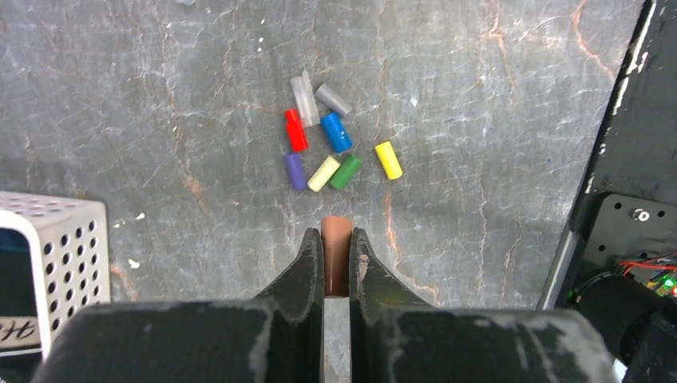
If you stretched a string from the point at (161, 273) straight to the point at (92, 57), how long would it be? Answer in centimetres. 19.0 cm
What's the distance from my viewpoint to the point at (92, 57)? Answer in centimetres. 27.2 cm
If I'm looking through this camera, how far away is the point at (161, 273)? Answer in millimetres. 316 mm
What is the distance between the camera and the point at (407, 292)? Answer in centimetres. 8.2 cm
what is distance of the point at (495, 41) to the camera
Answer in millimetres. 273 mm
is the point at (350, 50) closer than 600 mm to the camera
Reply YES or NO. YES
